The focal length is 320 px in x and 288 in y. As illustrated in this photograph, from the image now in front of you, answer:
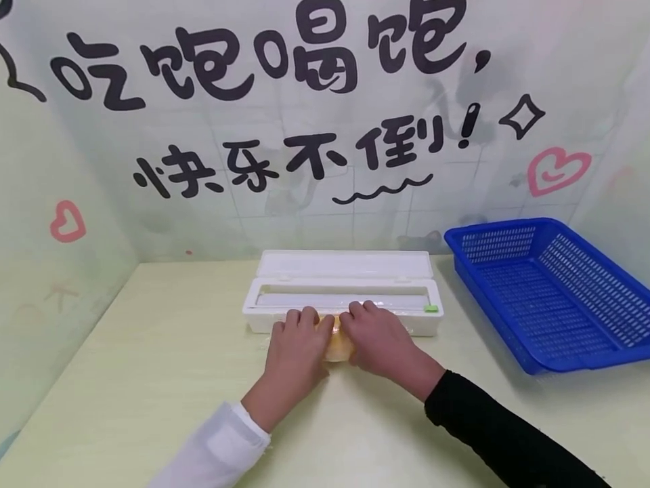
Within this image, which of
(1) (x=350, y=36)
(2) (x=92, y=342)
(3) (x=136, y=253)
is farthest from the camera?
(3) (x=136, y=253)

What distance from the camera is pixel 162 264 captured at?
31.22 inches

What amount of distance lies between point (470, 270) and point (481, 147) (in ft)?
0.823

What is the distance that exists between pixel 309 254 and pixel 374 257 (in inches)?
5.03

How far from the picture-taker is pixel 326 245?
2.424ft

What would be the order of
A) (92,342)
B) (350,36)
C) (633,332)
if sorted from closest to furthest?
(350,36) < (633,332) < (92,342)

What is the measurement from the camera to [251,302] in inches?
23.01

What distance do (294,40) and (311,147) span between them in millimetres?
173

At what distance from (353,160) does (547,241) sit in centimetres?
46.9

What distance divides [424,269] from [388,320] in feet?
0.627

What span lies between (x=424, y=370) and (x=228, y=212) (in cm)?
49.6

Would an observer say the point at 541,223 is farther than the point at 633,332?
Yes

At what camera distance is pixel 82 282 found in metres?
0.631

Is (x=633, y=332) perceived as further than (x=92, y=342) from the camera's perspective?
No

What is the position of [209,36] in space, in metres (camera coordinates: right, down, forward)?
(-0.160, -0.318, 0.459)

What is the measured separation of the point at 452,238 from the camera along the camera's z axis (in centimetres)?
65.0

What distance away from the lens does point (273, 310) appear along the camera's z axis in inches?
22.34

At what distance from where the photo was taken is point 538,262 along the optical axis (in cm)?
69.5

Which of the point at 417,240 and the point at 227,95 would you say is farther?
the point at 417,240

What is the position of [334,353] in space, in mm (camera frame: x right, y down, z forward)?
(16, 192, 516)

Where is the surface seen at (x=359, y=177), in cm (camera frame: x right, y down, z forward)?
(6.7, -14.0, 61.8)

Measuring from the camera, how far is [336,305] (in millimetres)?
578

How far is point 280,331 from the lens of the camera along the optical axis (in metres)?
0.468
